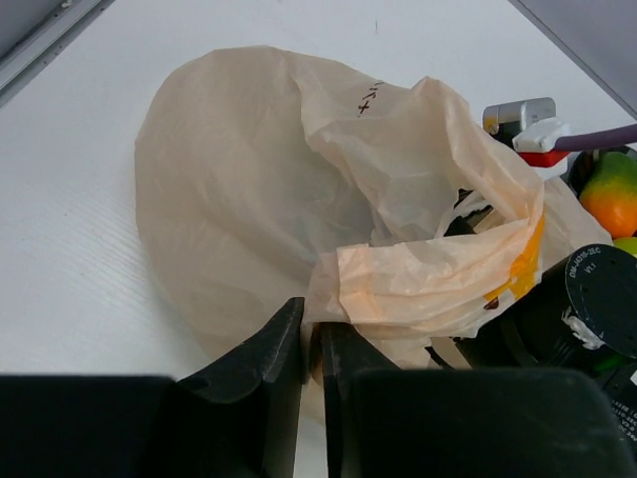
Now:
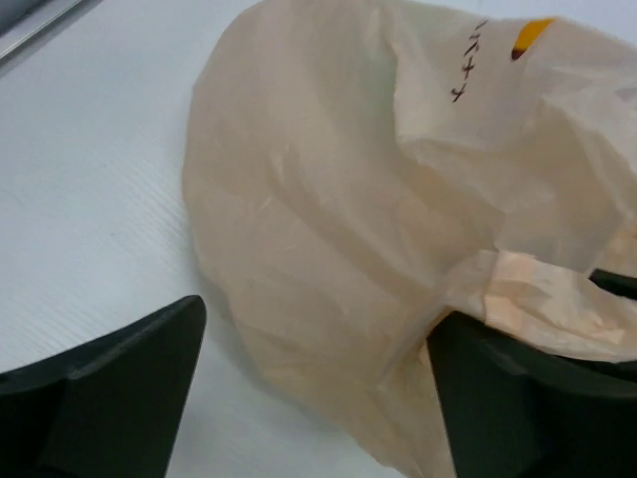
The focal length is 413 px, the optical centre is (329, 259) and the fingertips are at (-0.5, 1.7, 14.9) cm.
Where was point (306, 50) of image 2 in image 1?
[228, 95]
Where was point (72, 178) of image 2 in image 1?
[37, 230]
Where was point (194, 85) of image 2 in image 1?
[136, 135]
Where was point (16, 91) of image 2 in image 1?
out of view
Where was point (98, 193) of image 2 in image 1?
[63, 239]
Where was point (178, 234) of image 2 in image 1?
[140, 264]
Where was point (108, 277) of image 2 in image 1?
[84, 312]
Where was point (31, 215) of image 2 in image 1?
[3, 268]
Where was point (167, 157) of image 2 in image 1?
[121, 199]
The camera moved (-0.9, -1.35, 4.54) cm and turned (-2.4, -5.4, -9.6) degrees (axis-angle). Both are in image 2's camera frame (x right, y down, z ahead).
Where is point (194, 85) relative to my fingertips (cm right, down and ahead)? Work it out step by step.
Match in image 1: (136, 135)
Lens distortion: small
With the camera's turn undone = (136, 135) rotated by (2.4, 5.4, 9.6) degrees = (203, 94)
Parallax in x = 203 - 194 = 9 px, too small to triangulate
Depth ≈ 28.0 cm
Right of the camera = (x - centre x) * depth / focal length = (194 - 329) * 28.0 / 413 = -9.2 cm
Down from the camera = (y - centre y) * depth / focal length = (85 - 259) * 28.0 / 413 = -11.8 cm
Offset = (right, down, depth) - fingertips = (-9.2, -11.8, 28.0) - (-0.5, 1.7, 14.9) = (-8.7, -13.5, 13.1) cm
Between the fingers? no
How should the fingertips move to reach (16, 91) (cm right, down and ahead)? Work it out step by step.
Match in image 1: out of view, so can't triangulate
Depth ≈ 25.6 cm
Right of the camera ≈ -19.7 cm
Down from the camera ≈ -10.6 cm
Offset = (right, down, depth) - fingertips = (-19.7, -10.6, 25.6) - (-0.5, 1.7, 14.9) = (-19.2, -12.3, 10.7) cm
Between the fingers? no
